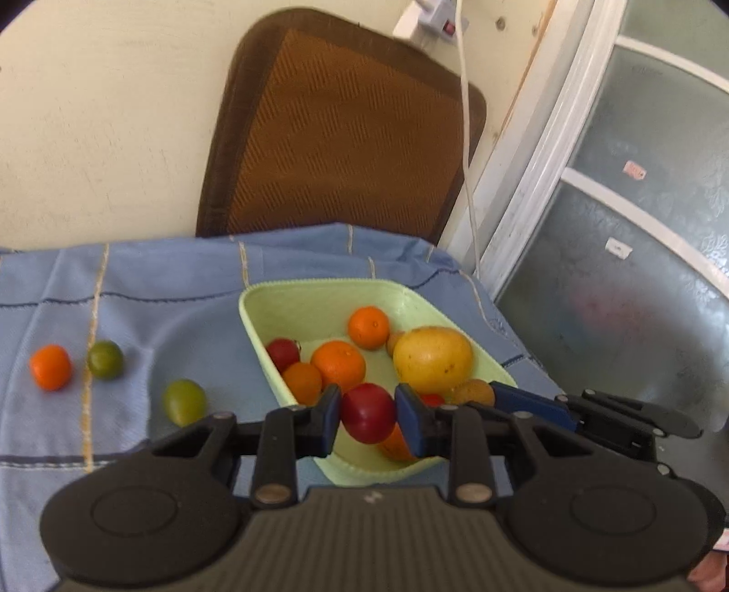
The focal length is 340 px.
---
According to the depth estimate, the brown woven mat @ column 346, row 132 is thirty-six centimetres from the camera.
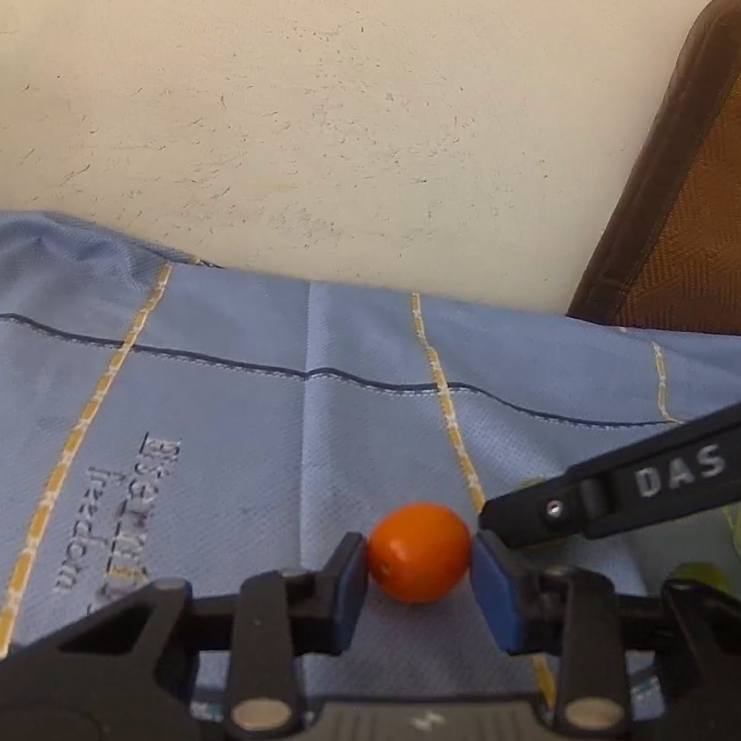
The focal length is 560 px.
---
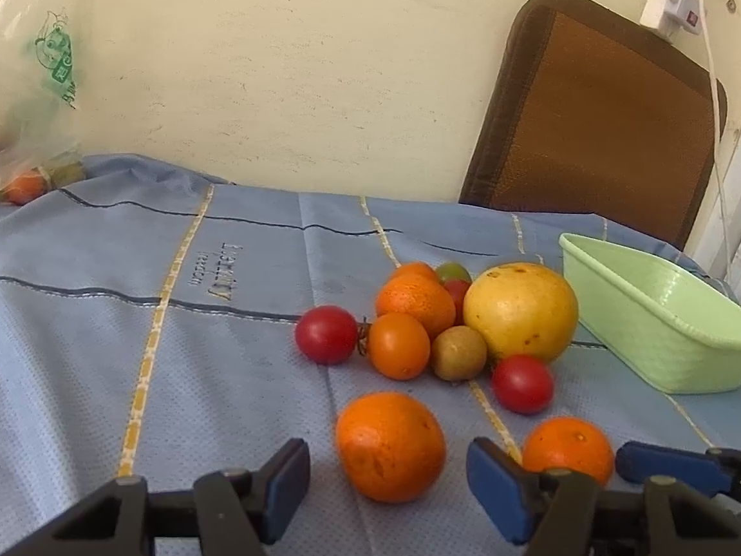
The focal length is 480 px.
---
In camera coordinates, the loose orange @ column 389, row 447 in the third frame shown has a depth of fourteen centimetres.
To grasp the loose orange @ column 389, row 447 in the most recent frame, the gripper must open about three centimetres.
